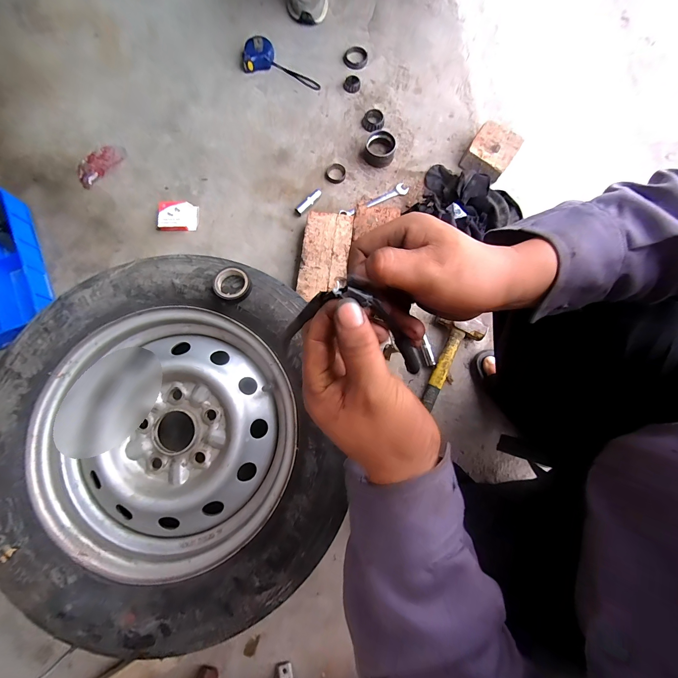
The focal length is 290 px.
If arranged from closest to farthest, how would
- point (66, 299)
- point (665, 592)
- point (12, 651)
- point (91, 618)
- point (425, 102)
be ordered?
point (665, 592), point (91, 618), point (66, 299), point (12, 651), point (425, 102)

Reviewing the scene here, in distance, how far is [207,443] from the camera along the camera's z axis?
0.49 meters

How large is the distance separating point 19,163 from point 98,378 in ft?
2.30

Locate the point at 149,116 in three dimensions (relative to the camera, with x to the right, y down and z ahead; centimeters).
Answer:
(-49.3, -58.1, 76.4)

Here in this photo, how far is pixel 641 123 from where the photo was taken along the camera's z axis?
46.99 inches

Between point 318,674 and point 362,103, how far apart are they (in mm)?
1311

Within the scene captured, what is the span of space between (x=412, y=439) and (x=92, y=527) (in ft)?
1.84

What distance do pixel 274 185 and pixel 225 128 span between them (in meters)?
0.21

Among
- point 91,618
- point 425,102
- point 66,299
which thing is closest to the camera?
point 91,618

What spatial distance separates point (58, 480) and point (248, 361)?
34.3 cm

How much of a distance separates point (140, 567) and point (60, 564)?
4.15 inches

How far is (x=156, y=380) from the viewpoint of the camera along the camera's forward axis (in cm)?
52.4

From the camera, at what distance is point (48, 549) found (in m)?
0.42

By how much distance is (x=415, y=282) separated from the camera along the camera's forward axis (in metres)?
0.19

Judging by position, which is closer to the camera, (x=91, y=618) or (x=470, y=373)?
(x=91, y=618)

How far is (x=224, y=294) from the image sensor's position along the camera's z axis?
468mm

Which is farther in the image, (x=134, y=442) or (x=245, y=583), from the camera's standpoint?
(x=134, y=442)

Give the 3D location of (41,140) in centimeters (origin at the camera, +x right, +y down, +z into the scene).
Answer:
(-75.3, -50.2, 74.3)

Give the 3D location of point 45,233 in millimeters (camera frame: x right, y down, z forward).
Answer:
(-716, -258, 714)

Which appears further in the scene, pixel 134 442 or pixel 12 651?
pixel 12 651

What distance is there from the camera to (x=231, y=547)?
432 millimetres

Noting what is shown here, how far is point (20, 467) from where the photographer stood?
0.44 m

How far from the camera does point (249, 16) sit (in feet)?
2.69
